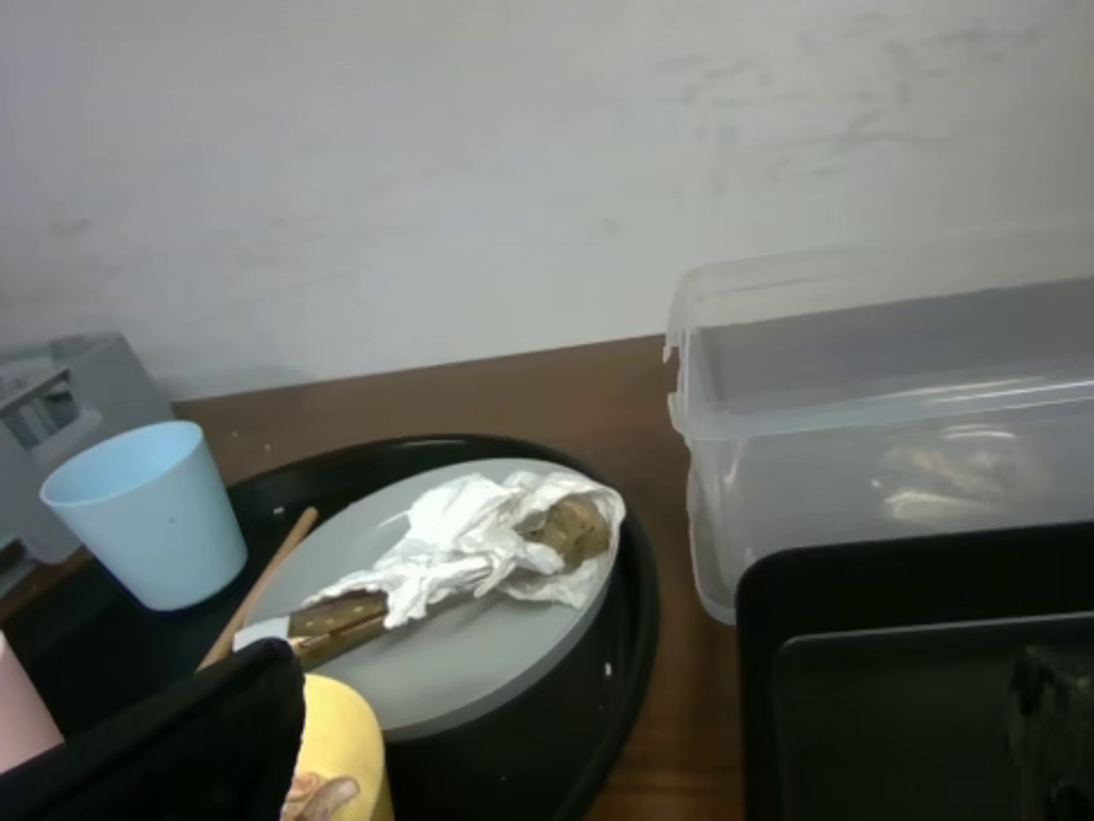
**Question:** To get the light blue cup out of the picture by the longest sideways route, do I slide it right or left?
**Answer:** right

**Question:** For someone standing behind the camera and looking the same way, is the light blue cup to their left or right?
**Answer:** left

